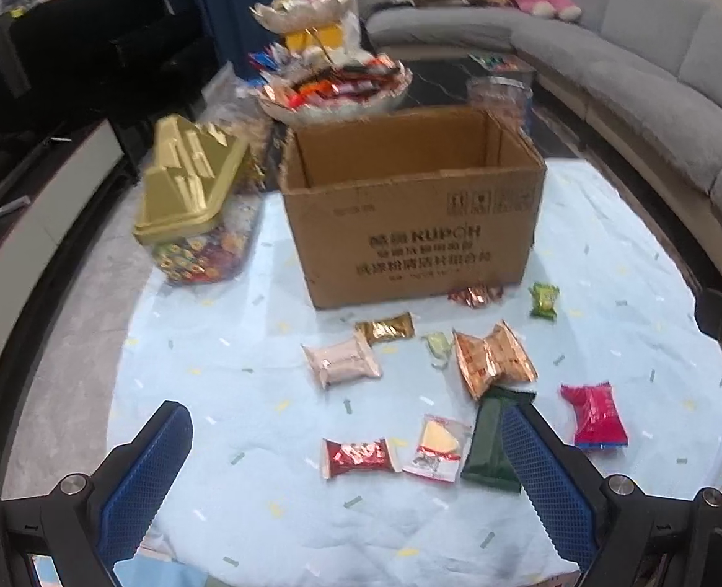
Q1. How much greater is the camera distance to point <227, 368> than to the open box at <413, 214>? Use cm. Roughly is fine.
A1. 6

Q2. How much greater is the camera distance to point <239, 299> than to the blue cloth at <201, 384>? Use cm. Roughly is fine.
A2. 7

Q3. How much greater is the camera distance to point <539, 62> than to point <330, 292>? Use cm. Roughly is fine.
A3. 101

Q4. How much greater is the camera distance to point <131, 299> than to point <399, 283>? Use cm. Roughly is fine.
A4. 69

